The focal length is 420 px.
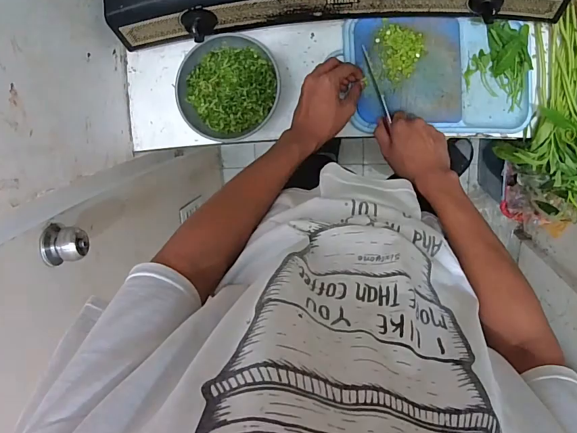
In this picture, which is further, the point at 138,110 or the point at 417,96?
the point at 138,110

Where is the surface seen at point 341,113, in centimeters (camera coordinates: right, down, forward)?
(7.1, -14.2, 55.9)

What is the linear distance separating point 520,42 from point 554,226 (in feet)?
2.70

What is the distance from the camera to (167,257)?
392 millimetres

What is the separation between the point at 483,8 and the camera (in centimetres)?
51.4

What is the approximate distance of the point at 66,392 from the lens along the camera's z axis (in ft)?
0.72

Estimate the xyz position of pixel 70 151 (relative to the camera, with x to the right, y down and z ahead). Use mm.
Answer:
(-312, -92, 528)

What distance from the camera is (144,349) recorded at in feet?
0.88

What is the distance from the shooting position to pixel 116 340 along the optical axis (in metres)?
0.27

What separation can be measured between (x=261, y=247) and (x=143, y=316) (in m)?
0.15

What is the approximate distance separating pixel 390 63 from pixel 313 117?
6.44 inches

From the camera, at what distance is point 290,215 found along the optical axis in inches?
17.37

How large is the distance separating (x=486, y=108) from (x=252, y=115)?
380 mm

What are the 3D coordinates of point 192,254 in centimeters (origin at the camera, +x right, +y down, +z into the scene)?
(-9.4, 3.6, 39.4)

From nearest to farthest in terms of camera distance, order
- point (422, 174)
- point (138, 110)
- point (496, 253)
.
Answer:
1. point (496, 253)
2. point (422, 174)
3. point (138, 110)

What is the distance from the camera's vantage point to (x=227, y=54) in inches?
24.04

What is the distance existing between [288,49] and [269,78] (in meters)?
0.07

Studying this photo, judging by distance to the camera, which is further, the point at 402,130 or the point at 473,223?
the point at 402,130

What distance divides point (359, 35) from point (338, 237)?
14.02 inches

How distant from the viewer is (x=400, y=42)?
576 mm

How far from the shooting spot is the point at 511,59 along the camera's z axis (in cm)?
55.9

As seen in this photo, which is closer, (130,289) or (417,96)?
(130,289)

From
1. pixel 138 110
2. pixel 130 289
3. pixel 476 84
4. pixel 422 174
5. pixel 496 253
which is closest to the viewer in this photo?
pixel 130 289
